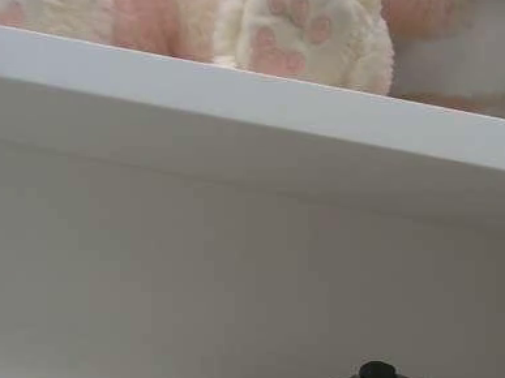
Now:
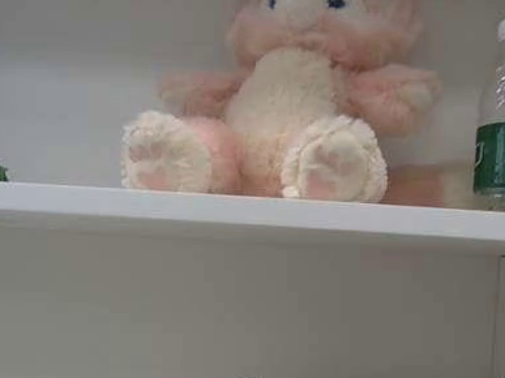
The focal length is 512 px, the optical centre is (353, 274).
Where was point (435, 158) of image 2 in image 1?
[466, 95]
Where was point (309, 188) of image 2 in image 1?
[255, 61]
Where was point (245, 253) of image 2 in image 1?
[196, 193]
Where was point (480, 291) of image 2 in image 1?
[504, 283]
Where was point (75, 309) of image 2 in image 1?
out of view
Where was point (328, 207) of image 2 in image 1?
[274, 86]
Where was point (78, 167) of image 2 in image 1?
out of view
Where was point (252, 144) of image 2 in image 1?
[194, 9]
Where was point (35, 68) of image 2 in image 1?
out of view
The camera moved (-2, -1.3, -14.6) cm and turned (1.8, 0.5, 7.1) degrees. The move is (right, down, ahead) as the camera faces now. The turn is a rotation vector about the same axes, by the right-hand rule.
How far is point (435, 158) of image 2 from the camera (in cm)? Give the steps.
In image 1: (466, 95)
Lens distortion: small
With the camera's turn undone = (466, 95) rotated by (-1.8, -0.5, -7.1) degrees = (438, 101)
Parallax in y = 101 - 158 = -57 px
Pixels from centre = 101 - 274 = -173 px
Depth = (focal length × move down - pixels from centre × move ahead) / parallax = (512 × (-1.3) - (-173) × (-14.6)) / (-57) = (-665.6 - 2525.8) / (-57) = -3191.4 / (-57) = 56.0 cm
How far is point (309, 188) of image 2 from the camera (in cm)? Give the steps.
In image 1: (255, 61)
Lens distortion: small
With the camera's turn undone = (255, 61) rotated by (-1.8, -0.5, -7.1) degrees = (227, 93)
Parallax in y = 93 - 188 = -95 px
Pixels from centre = 93 - 274 = -181 px
Depth = (focal length × move down - pixels from centre × move ahead) / parallax = (512 × (-1.3) - (-181) × (-14.6)) / (-95) = (-665.6 - 2642.6) / (-95) = -3308.2 / (-95) = 34.8 cm
